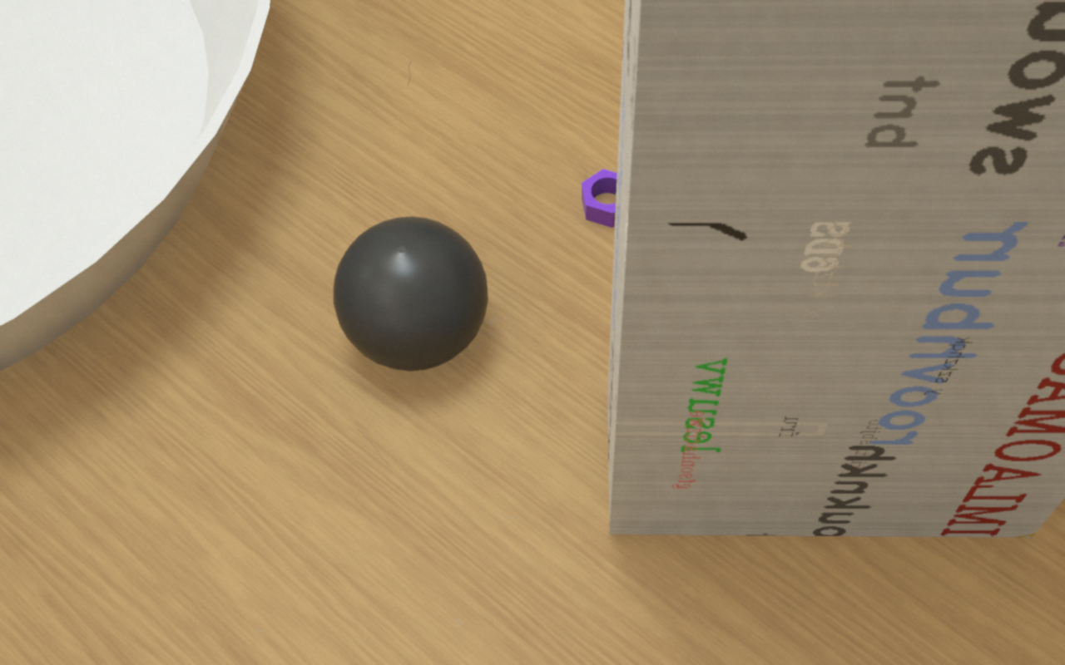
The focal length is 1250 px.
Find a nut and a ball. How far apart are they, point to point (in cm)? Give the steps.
Nut: pixel (596, 189), depth ≈ 33.2 cm
Ball: pixel (410, 293), depth ≈ 28.0 cm
Gap in the image plane ≈ 5.3 cm
Depth gap = 33.2 - 28.0 = 5.2 cm
Total distance = √(gap in the image plane² + depth gap²) = √(5.3² + 5.2²) = 7.4 cm
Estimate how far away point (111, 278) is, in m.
0.30
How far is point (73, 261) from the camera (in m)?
0.32
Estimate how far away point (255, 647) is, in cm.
27.4
